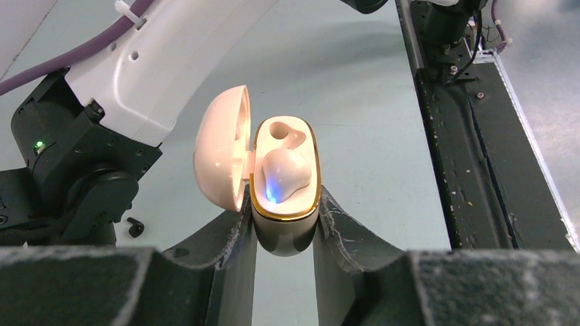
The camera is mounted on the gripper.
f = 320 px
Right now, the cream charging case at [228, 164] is 6.3 centimetres from the gripper tips.
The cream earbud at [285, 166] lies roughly 5.2 centimetres from the fingertips.
